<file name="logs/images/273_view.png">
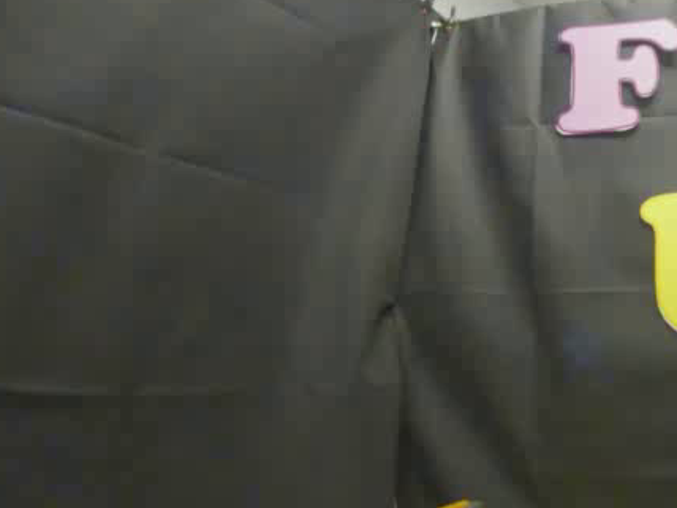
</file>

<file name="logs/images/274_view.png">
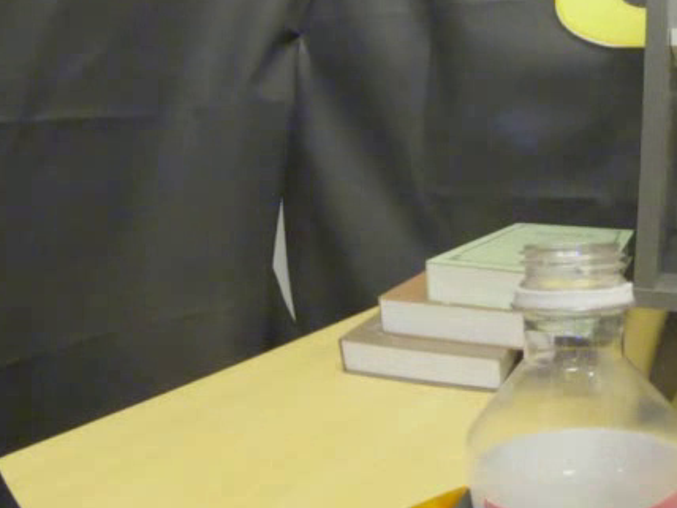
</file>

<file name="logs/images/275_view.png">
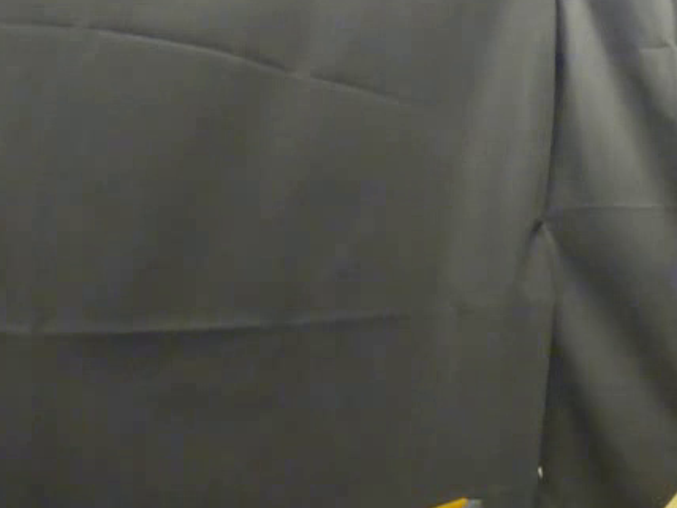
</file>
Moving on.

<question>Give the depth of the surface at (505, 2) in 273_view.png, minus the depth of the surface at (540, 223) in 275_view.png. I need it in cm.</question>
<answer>137.4</answer>
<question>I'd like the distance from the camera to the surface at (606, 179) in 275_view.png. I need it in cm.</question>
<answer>93.0</answer>
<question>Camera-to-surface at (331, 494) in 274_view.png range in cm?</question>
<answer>35.2</answer>
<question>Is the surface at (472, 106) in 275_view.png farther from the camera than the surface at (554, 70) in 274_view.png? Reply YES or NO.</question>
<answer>YES</answer>
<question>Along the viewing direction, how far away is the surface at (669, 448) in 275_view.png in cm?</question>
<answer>82.0</answer>
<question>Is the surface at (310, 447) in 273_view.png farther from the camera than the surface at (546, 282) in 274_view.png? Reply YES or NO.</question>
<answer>YES</answer>
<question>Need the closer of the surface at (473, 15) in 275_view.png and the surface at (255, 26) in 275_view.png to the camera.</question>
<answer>surface at (255, 26) in 275_view.png</answer>
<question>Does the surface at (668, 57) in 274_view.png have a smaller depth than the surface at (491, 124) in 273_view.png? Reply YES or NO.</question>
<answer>YES</answer>
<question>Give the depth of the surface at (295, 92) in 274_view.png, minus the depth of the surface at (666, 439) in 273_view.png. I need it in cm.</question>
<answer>33.0</answer>
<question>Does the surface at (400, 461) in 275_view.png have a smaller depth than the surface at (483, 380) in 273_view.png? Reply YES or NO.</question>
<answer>YES</answer>
